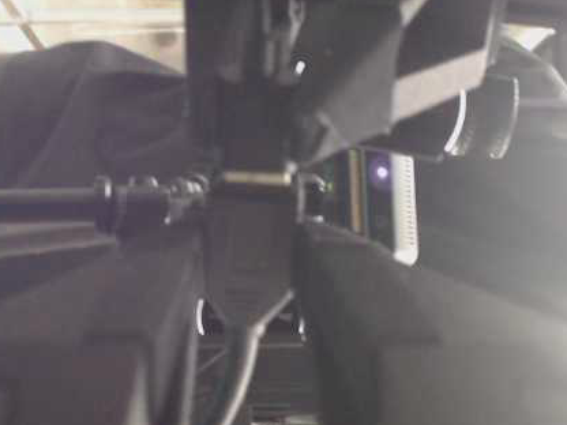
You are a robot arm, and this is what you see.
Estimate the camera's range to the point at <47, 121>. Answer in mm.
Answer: 1148
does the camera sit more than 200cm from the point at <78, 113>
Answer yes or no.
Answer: No
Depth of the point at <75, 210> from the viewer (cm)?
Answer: 57.4
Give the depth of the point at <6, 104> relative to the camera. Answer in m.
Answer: 1.145
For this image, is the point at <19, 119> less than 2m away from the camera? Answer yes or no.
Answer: Yes
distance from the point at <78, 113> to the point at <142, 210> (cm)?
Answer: 62.4
